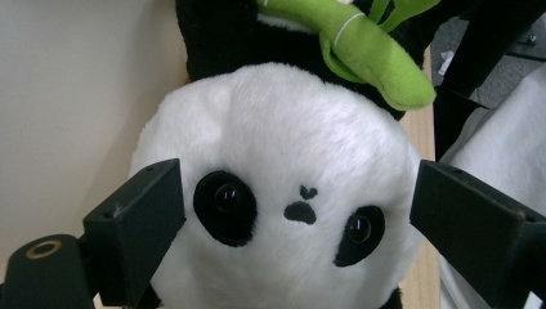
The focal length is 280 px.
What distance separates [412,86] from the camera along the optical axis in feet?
0.314

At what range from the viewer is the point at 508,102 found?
0.285m

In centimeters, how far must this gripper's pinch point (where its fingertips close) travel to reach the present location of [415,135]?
15.0

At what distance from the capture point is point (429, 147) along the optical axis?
0.217 m

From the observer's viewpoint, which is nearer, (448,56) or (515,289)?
(515,289)

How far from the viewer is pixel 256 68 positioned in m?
0.110

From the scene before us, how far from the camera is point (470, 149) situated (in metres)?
0.273

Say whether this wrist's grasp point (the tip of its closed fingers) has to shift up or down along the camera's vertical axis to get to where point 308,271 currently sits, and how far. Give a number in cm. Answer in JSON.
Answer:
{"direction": "down", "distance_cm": 2.9}

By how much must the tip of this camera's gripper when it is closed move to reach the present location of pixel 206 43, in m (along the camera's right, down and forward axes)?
(-0.039, -0.057, 0.010)

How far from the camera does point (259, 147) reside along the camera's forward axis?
0.297ft

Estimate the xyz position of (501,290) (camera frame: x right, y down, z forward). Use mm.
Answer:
(52, 31, 63)

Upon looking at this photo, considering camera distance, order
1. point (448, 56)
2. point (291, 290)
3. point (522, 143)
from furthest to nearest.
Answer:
point (448, 56) > point (522, 143) > point (291, 290)

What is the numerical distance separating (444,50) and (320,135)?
1.277 meters

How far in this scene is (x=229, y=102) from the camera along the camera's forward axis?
0.343 feet

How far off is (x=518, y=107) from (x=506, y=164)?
6.2 centimetres

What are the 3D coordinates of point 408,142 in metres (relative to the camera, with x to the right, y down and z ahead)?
(0.046, -0.004, 0.095)

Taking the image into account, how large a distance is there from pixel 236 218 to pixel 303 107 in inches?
1.67

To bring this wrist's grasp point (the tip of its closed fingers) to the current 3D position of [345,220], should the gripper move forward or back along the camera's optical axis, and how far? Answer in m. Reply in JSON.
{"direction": "back", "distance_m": 0.022}

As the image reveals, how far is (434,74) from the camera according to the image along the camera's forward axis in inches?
41.24

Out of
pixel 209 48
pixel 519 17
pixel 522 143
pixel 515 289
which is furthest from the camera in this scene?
pixel 519 17

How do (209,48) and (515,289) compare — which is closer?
(515,289)

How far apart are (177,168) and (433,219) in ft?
0.260

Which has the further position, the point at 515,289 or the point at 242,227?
the point at 242,227

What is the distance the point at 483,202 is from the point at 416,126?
17.2 cm

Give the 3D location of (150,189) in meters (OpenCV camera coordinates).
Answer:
(-0.030, 0.009, 0.069)

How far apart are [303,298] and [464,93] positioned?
0.523 metres

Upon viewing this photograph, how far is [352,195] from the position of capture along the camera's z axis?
0.090 meters
